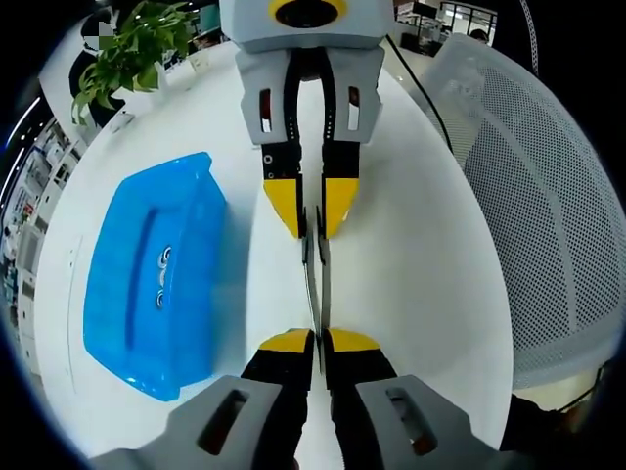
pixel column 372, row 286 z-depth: 13.5 centimetres.
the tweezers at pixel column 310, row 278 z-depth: 14.0 centimetres.
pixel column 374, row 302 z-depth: 13.0 centimetres.
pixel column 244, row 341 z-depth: 12.1 centimetres.
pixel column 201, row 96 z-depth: 31.1 centimetres.
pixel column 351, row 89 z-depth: 9.5 centimetres.
